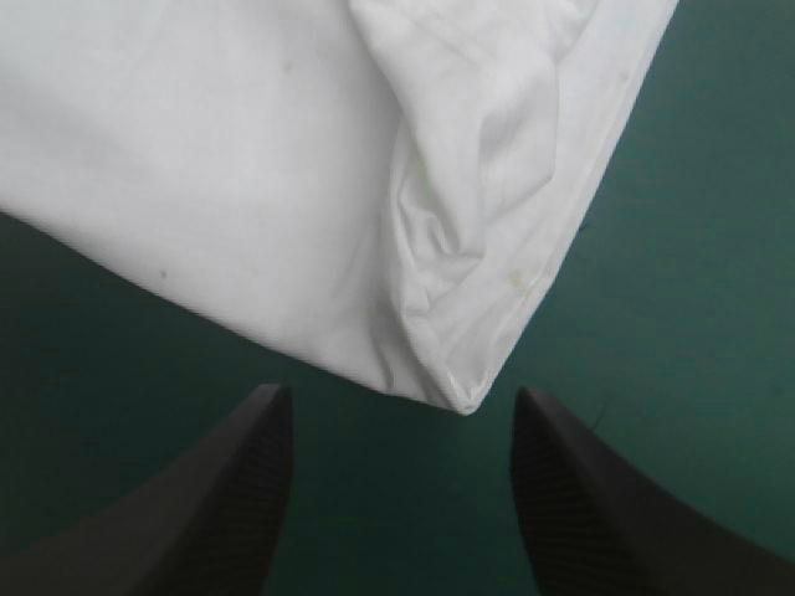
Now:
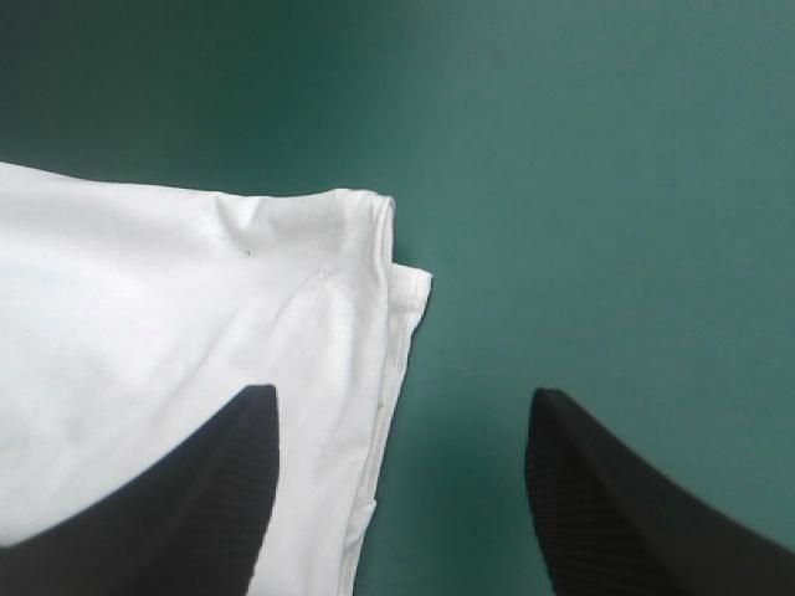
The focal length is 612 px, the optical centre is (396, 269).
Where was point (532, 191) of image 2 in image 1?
out of view
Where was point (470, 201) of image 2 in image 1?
out of view
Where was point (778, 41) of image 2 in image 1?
out of view
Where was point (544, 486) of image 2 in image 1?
on the gripper
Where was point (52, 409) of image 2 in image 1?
out of view
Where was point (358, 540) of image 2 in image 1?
out of view
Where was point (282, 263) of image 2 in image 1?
out of view
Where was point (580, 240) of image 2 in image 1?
out of view
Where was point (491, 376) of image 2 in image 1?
out of view
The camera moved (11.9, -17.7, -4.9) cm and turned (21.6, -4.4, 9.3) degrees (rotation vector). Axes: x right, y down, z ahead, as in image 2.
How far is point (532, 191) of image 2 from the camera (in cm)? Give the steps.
In image 1: out of view, so can't triangulate
Depth by eye ≈ 30.2 cm
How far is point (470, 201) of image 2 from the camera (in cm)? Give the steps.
In image 1: out of view, so can't triangulate
Depth by eye ≈ 30.4 cm
